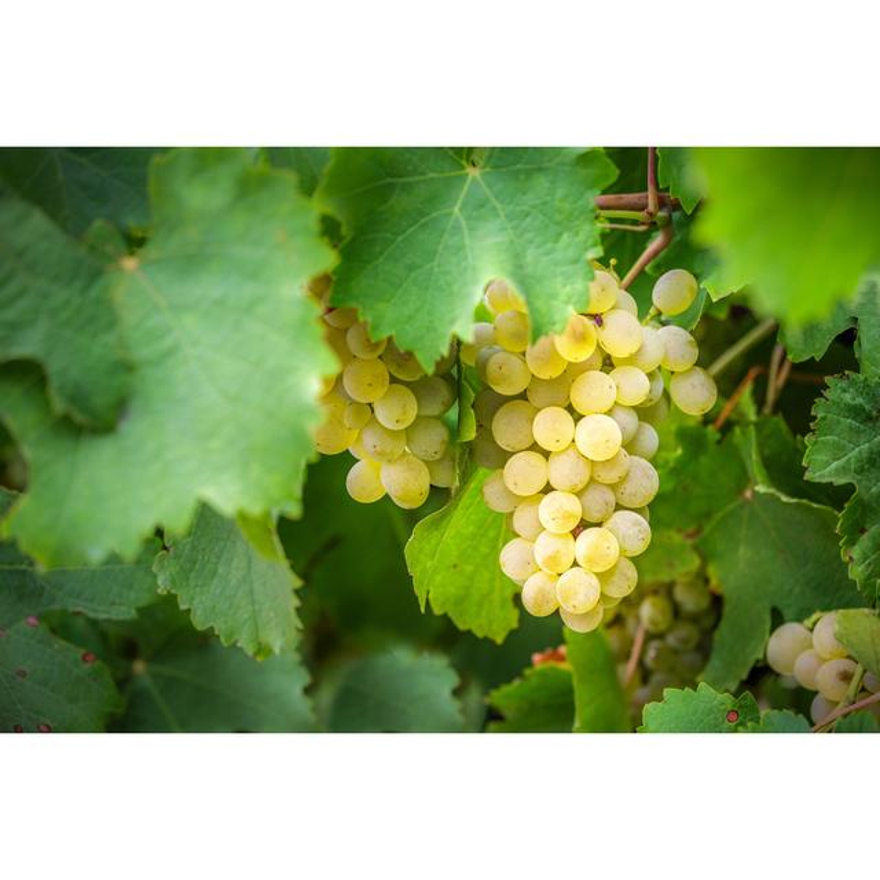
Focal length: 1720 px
### How wide should I open the fingers to get around the yellow-green grape near 406,481 in centimetres?
The yellow-green grape near 406,481 has a width of 1.6 cm.

### Would you say the vine stem near 741,345 or the yellow-green grape near 406,481 is farther from the camera?
Out of the vine stem near 741,345 and the yellow-green grape near 406,481, the one further from the camera is the vine stem.

### What distance is the large grape leaf near 461,235 from the camera at in centimetres?
The camera is separated from the large grape leaf near 461,235 by 54.1 cm.

